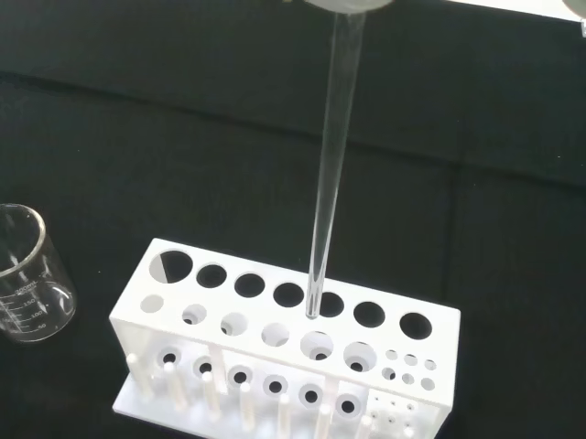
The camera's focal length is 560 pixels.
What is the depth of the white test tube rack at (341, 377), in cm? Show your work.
True span ≈ 22.9 cm
Opposite edges: (111, 321), (451, 401)
Apparent span = √((451 - 111)² + (401 - 321)²) = 349 px
Distance from the camera = focal length · true span / apparent span = 560 · 22.9 / 349 = 36.7 cm
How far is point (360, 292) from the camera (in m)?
0.397
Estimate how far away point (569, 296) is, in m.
0.510
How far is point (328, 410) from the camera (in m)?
0.367
